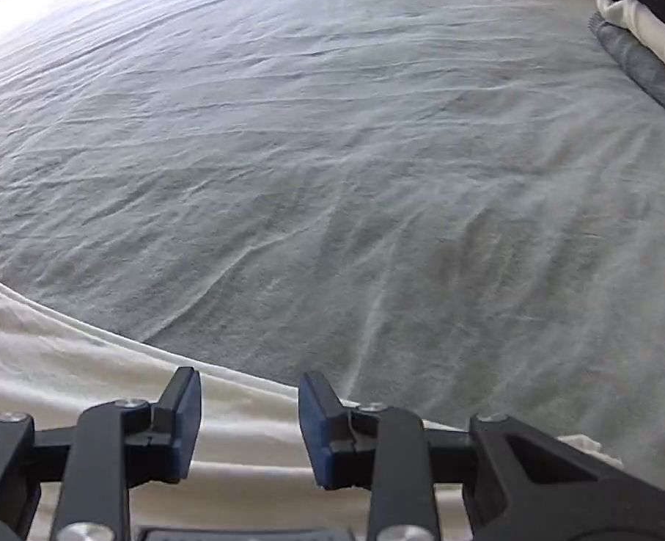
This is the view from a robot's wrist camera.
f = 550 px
Is pixel 495,27 or is pixel 337,313 the farther one from the camera?
=> pixel 495,27
Estimate depth: pixel 356,139. (in cm)
=> 36.2
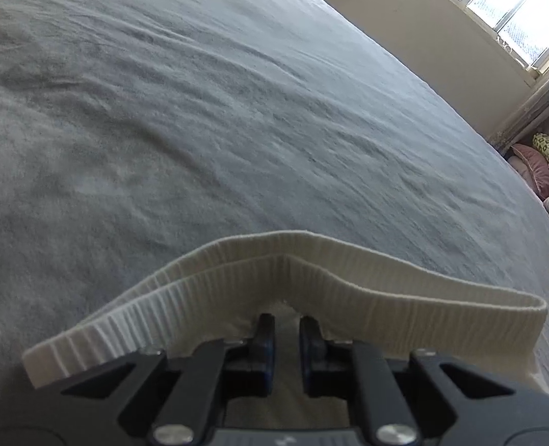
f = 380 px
Is pixel 466,75 or is pixel 161,179 the farther one from the camera?
=> pixel 466,75
Estimate depth: pixel 14,42. (in cm)
=> 19.1
